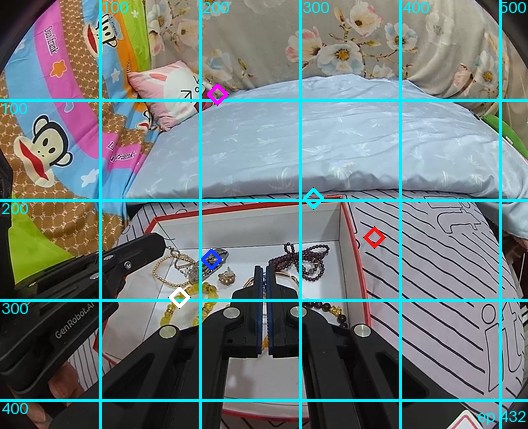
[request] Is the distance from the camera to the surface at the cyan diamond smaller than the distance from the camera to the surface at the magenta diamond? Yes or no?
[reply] yes
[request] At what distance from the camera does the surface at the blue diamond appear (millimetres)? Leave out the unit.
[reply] 232
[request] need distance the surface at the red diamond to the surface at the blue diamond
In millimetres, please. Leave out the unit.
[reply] 194
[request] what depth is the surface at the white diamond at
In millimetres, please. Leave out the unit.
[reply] 212
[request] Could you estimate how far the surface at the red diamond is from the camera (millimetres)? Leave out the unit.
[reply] 217
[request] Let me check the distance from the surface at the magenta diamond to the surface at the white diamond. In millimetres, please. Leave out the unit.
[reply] 1052
